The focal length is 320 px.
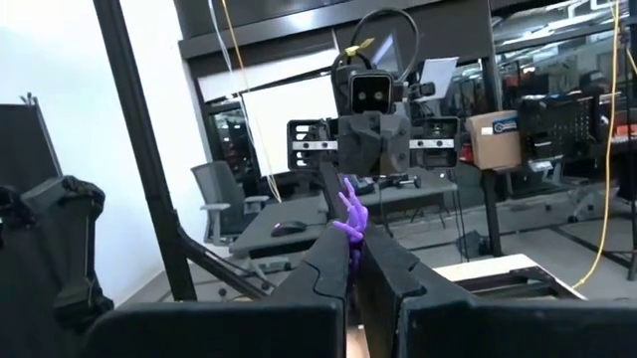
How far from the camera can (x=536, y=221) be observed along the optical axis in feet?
9.90

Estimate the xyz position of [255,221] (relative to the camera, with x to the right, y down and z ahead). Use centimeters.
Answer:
(-29.2, 18.0, 135.3)

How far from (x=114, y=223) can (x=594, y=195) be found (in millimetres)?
4188

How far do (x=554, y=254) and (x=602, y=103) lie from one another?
1119mm

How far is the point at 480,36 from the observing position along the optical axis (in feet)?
10.70

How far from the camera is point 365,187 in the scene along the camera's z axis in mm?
1160

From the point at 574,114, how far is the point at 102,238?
3.40 metres

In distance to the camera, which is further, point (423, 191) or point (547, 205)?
point (547, 205)

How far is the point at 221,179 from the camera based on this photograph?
2.92 m

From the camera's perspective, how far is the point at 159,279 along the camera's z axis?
10.005 feet

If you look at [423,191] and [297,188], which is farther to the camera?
[297,188]

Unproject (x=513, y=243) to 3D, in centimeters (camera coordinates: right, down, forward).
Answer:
(158.7, 54.4, 268.1)

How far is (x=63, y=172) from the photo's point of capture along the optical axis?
2174mm

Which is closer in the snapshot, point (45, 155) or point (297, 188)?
point (45, 155)

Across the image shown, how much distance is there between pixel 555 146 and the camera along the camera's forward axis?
6.509 ft

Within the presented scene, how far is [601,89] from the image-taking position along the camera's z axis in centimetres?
193.1

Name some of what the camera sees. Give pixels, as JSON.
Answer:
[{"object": "purple trinket", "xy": [350, 215]}]

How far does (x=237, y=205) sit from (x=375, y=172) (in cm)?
278.5
